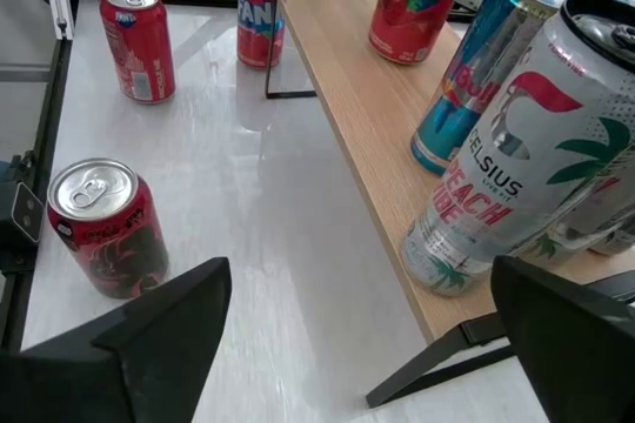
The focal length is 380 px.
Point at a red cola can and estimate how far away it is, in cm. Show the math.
Position in the image: (100, 210)
Edge pixels: (73, 253), (152, 198)
Span in pixels = sqrt((152 - 73)^2 + (253 - 198)^2) = 96 px
Physical span: about 6.5 cm
Depth = focal length * physical span / span in pixels = 380 * 6.5 / 96 = 25.7 cm
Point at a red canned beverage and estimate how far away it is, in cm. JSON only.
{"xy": [254, 46], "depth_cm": 52.9}
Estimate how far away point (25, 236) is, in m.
0.322
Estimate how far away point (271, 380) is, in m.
0.324
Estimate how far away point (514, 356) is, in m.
0.380
